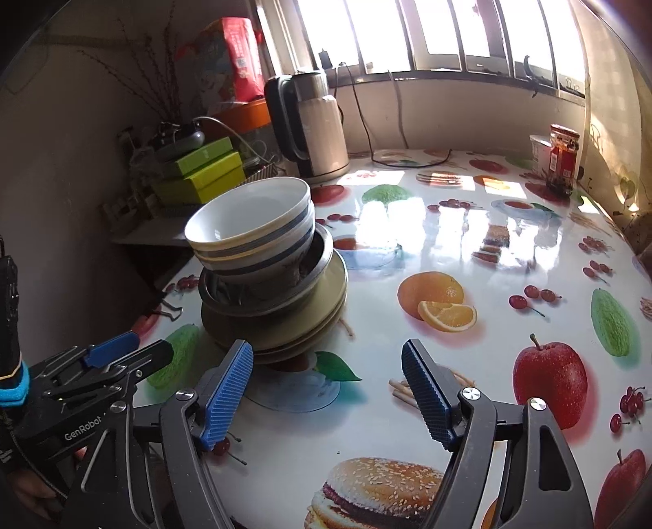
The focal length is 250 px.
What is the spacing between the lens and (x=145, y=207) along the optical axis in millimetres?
671

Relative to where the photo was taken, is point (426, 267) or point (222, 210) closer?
point (222, 210)

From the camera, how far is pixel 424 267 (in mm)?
252

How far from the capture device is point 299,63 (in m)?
0.58

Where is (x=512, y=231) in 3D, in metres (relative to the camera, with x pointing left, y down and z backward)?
(-0.248, -0.060, -0.261)

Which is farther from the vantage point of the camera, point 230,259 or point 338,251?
point 338,251

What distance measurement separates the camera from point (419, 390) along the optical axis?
84 mm

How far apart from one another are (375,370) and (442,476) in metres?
0.10

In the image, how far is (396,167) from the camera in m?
0.49

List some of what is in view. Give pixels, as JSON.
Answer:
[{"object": "jar", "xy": [565, 156]}]

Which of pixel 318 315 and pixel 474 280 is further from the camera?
pixel 474 280

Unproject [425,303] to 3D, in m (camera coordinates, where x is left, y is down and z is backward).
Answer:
(-0.092, 0.025, -0.218)

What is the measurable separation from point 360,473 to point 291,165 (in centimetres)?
52.3

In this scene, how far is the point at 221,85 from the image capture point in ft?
1.66

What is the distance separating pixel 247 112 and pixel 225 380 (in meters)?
0.66

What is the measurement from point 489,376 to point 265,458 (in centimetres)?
17.8

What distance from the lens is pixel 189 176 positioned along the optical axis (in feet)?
1.56

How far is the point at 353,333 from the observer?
8.40 inches
